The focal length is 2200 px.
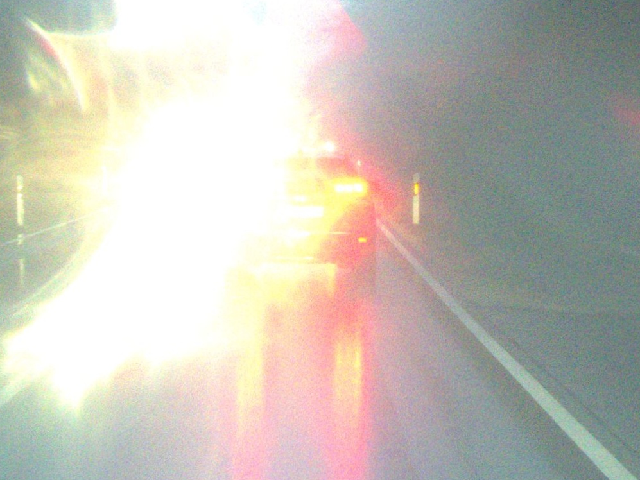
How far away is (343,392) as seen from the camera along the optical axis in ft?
79.0

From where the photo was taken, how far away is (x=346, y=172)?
24.1 metres

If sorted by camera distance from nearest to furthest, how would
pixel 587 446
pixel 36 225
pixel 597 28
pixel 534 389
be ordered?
pixel 587 446 → pixel 534 389 → pixel 36 225 → pixel 597 28

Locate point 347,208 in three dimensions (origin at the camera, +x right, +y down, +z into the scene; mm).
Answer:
(299, -336, 23994)

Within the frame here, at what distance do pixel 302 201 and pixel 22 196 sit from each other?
22499 millimetres

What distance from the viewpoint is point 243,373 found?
2391 cm

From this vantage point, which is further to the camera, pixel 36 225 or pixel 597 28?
pixel 597 28

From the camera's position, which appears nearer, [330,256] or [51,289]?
[330,256]

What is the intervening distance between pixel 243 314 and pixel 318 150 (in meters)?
1.97

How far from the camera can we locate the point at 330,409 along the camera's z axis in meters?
24.0

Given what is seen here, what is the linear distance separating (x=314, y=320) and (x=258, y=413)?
118 centimetres

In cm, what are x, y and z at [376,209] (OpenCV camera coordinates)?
(62, -33, 2404)

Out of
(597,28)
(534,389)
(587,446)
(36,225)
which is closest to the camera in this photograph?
(587,446)

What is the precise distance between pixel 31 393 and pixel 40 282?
32.1 m

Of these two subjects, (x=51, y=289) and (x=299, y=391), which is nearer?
(x=299, y=391)

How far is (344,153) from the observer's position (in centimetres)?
2398

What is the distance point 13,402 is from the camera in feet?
44.7

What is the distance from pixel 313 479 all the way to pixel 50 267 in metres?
22.8

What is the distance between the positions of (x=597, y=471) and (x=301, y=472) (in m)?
12.8

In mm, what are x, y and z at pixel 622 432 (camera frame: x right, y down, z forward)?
(1623, 1026, 11826)

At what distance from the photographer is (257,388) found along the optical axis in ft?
78.4

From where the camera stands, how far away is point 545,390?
14.4m

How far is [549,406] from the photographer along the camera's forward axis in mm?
13792
